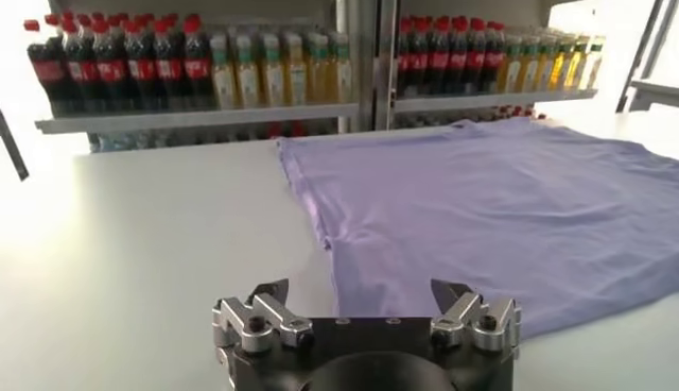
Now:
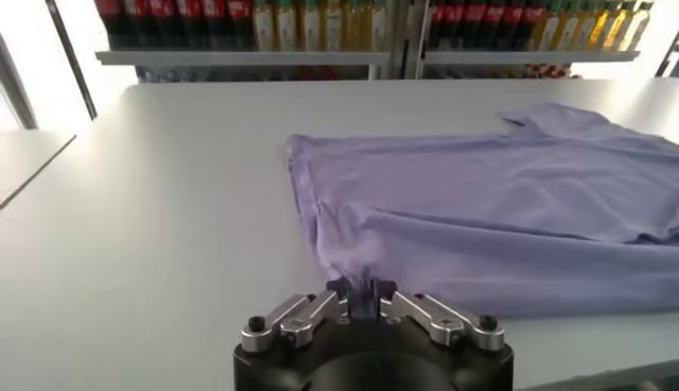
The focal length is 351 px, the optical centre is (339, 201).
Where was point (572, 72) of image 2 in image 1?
[537, 112]
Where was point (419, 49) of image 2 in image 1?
[388, 98]
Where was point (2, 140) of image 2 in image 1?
out of view
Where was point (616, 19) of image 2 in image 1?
[572, 61]
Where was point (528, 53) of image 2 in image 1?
[494, 96]
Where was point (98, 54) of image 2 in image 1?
[38, 123]
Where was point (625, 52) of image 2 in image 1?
[584, 90]
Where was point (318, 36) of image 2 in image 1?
[283, 91]
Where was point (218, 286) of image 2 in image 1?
out of view
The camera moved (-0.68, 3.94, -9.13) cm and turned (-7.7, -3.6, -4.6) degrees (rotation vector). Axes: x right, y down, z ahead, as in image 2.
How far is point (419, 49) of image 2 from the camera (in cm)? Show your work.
Same point in image 1: (388, 98)
Lens distortion: small
Corrected for the turn = (388, 98) rotated by (7.7, 3.6, 4.6) degrees = (424, 48)
Shift in x = 424 - 419 = 5 px, too small to triangulate
Estimated depth ~ 106.8 cm
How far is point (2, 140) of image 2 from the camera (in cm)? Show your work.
Same point in image 1: out of view, so can't triangulate
Estimated depth ~ 43.3 cm
